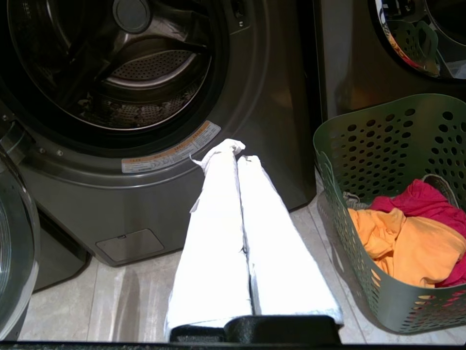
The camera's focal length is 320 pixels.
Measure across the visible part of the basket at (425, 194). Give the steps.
True size ≈ 44.3 cm
Edge pixels: (411, 96), (444, 328)
Size in the image = sqrt((444 - 411)^2 + (328 - 96)^2) = 234 px
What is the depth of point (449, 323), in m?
0.575
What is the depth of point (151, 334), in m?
0.775
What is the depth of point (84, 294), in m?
0.920
